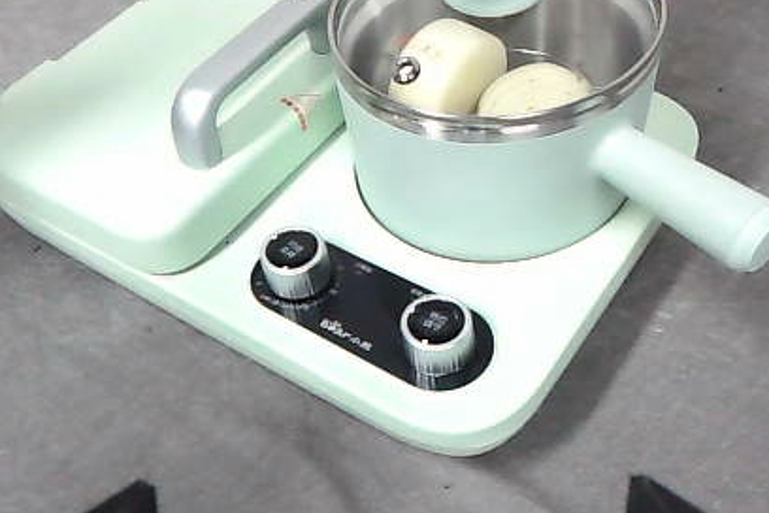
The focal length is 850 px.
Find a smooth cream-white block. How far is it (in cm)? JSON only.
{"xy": [453, 59], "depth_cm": 39.4}
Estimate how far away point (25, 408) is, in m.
0.465
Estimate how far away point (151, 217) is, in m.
0.424
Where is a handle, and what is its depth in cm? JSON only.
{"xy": [296, 14], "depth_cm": 45.3}
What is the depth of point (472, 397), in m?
0.379
